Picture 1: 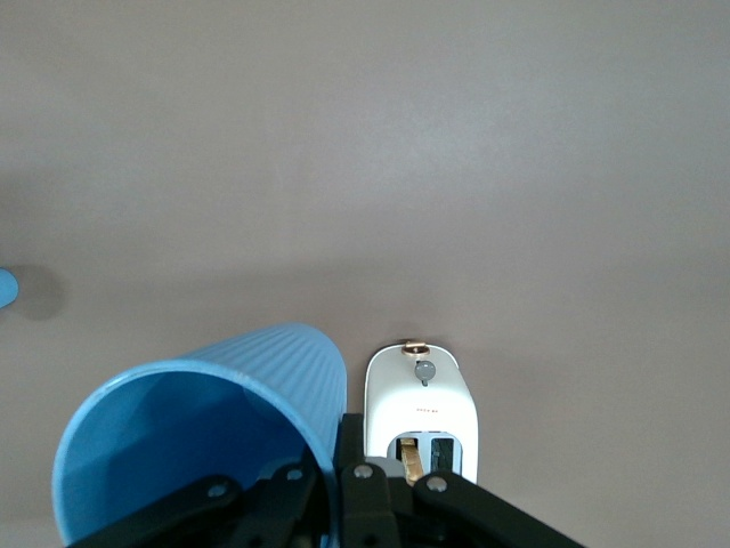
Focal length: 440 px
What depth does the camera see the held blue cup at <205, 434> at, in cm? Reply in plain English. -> That's 18.8cm.
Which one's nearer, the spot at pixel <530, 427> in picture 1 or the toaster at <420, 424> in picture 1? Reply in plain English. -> I'd say the toaster at <420, 424> in picture 1.
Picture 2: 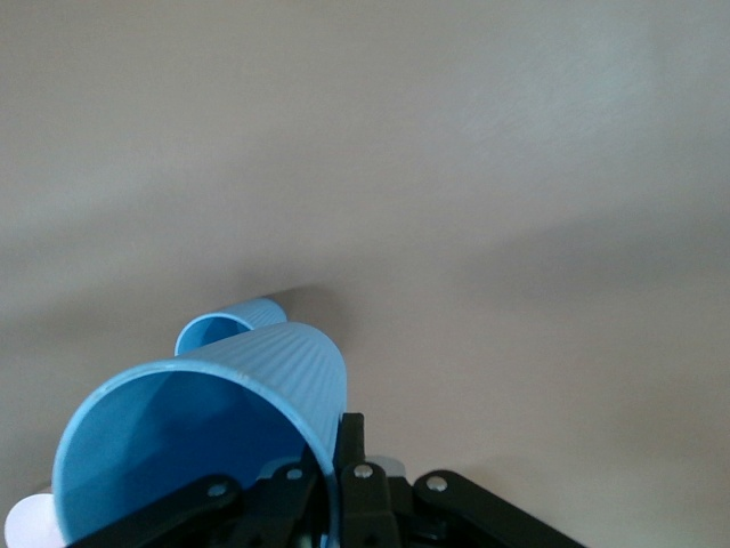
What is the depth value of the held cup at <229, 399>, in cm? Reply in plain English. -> About 20.7cm.
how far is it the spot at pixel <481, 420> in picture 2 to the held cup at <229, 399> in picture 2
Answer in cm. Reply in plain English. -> Roughly 34.0cm in a straight line.
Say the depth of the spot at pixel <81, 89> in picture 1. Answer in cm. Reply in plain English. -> Somewhere near 59.9cm.
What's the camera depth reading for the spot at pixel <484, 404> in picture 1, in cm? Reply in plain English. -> The spot at pixel <484, 404> in picture 1 sits about 67.7cm away.
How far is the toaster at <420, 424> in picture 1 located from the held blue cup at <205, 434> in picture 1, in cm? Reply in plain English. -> About 35.8cm.
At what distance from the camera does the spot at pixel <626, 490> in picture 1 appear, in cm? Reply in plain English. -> Estimated at 70.1cm.
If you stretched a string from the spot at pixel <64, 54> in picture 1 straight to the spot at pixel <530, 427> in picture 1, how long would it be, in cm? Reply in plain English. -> 85.7cm or so.
